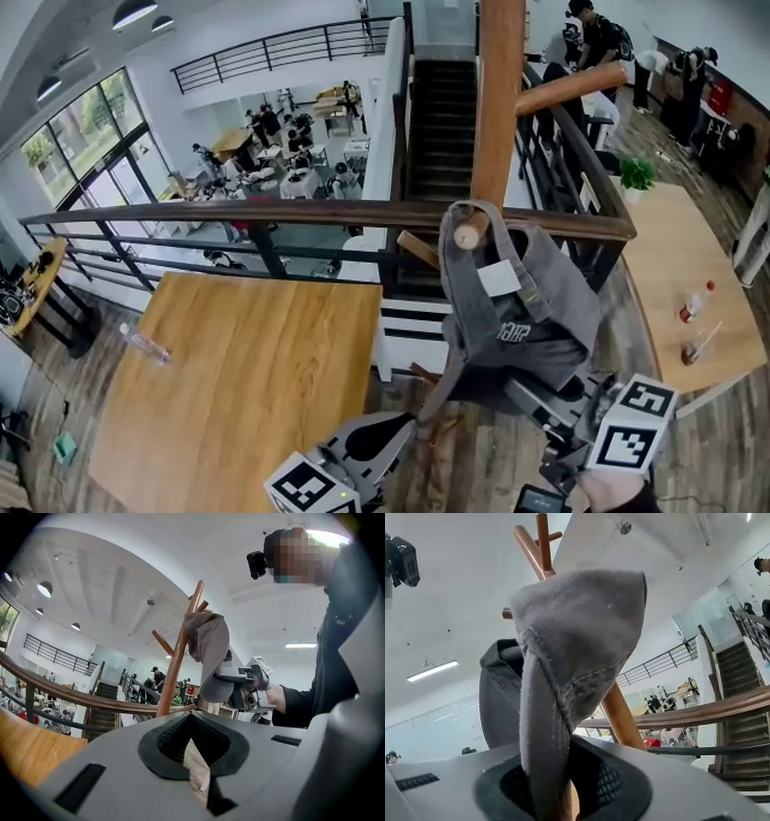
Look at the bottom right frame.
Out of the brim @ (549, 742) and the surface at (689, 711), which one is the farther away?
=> surface at (689, 711)
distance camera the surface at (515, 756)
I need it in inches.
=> 2.7
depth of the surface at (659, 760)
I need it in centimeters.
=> 6.3
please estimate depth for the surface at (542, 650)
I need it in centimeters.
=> 7.4
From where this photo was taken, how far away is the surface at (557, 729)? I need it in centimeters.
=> 7.5
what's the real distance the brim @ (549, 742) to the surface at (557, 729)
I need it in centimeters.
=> 0.9
